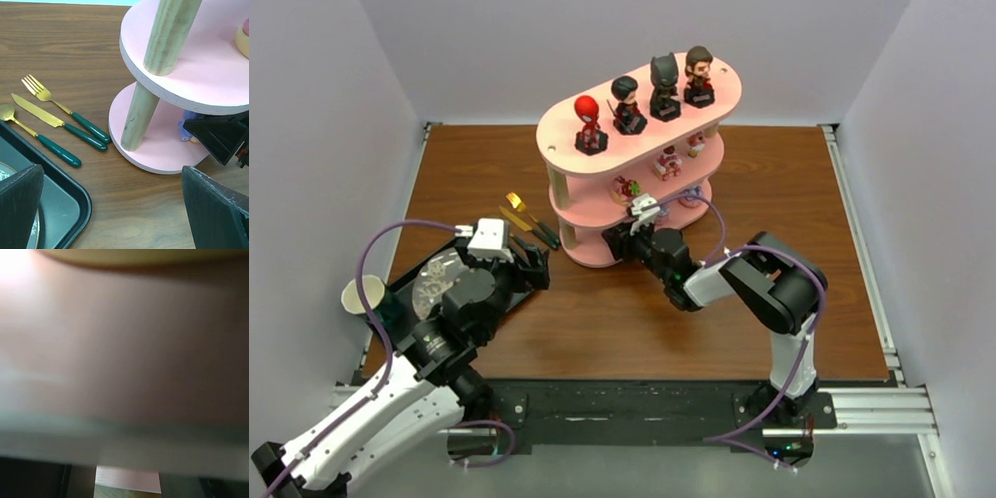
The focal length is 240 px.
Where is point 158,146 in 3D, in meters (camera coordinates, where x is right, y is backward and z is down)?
(0.053, -0.376, 0.033)

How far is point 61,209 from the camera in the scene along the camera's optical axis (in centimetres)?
33.3

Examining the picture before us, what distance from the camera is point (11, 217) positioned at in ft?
0.340

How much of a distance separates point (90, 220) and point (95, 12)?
0.470 meters

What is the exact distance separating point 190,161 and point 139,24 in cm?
21.4

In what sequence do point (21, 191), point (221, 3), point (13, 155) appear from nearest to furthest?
point (21, 191) → point (221, 3) → point (13, 155)

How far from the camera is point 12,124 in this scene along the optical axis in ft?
1.284

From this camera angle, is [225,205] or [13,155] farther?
[13,155]

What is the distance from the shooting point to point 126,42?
0.246 meters

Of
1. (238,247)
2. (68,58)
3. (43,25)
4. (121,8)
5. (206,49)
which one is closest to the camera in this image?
(238,247)

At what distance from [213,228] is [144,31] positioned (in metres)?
0.214

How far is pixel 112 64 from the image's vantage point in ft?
1.633

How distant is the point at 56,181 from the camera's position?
0.349 metres

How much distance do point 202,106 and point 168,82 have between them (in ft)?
0.123

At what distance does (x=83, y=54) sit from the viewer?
19.74 inches

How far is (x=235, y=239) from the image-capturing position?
8.0 cm

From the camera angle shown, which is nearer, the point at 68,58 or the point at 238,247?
the point at 238,247

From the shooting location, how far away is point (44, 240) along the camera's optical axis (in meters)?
0.310

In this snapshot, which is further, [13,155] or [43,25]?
[43,25]

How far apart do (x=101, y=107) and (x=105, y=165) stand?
110 mm

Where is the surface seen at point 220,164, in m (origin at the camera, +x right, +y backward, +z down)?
(0.161, -0.405, 0.068)

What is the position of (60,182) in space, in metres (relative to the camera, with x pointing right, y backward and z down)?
(-0.091, -0.344, 0.082)

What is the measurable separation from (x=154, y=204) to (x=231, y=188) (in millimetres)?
132
